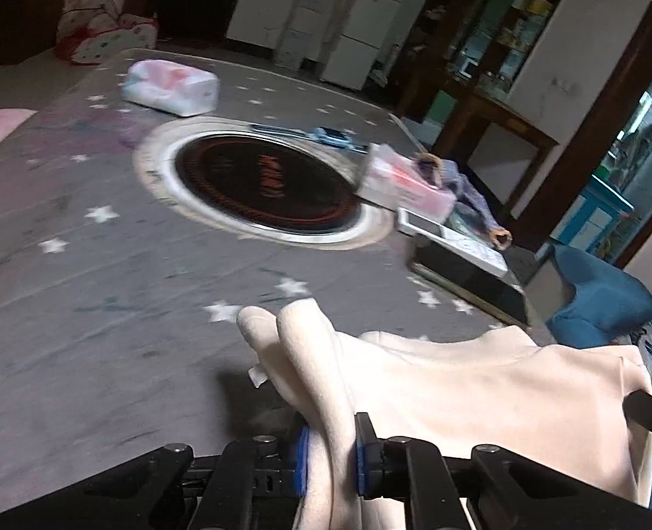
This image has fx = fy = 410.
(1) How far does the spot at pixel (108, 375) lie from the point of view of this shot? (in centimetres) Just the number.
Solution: 21.0
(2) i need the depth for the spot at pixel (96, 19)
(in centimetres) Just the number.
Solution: 270.7
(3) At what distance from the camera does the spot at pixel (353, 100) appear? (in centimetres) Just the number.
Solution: 99.0
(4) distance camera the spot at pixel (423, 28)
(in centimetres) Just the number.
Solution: 417.3
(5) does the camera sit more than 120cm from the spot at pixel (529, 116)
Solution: Yes.
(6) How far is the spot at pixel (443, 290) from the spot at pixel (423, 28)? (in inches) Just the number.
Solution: 190.8
